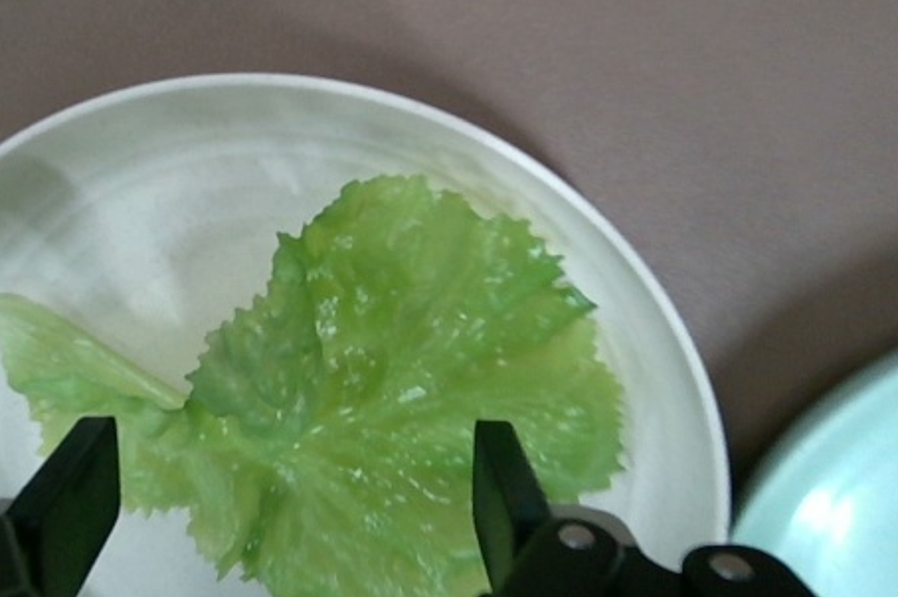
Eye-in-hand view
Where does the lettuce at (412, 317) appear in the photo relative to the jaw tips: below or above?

above

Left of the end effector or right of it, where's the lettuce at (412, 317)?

right

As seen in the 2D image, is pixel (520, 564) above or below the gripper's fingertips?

below

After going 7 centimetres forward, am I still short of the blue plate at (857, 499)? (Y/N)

N

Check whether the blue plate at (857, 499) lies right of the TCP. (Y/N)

Y

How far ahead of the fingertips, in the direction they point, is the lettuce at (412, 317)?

about 2.9 centimetres

